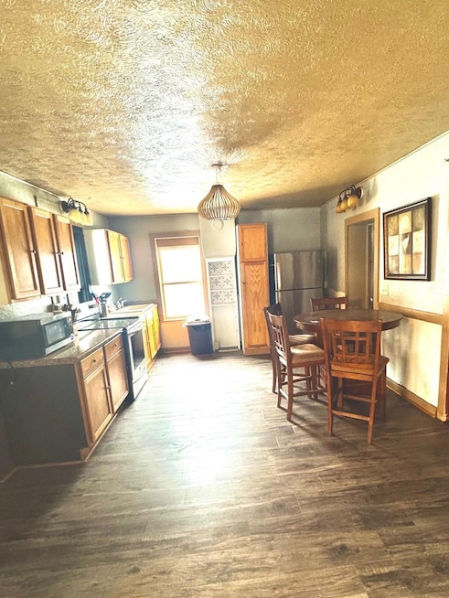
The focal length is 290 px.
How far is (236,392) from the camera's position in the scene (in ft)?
11.3

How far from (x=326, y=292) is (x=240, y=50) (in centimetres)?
421

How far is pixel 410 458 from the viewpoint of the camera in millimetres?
2029

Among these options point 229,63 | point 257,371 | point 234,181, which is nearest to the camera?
point 229,63

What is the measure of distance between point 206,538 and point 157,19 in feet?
7.84

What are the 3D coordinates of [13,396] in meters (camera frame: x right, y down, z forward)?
(-1.64, 0.78, 2.33)

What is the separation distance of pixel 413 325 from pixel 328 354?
1068 mm

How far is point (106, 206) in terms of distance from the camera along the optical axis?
14.5 ft

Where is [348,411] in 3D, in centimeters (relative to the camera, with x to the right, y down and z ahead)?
(126, 114, 281)

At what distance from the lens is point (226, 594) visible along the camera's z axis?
123 cm

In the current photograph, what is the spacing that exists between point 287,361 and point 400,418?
1185 mm

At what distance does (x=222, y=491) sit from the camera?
189 cm

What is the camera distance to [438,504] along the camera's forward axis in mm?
1604

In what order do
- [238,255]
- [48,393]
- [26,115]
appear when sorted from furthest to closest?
[238,255], [48,393], [26,115]

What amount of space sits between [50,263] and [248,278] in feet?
9.42

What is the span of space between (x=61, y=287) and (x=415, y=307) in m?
3.46

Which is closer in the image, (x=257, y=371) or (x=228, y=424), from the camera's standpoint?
(x=228, y=424)

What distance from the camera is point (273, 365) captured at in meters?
3.23

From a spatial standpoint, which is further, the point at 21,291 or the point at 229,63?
the point at 21,291

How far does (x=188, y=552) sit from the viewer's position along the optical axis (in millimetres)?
1466

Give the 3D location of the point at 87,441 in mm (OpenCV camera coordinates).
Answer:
(-1119, 1184, 2378)

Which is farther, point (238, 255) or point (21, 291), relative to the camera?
point (238, 255)

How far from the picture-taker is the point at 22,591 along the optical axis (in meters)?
1.36
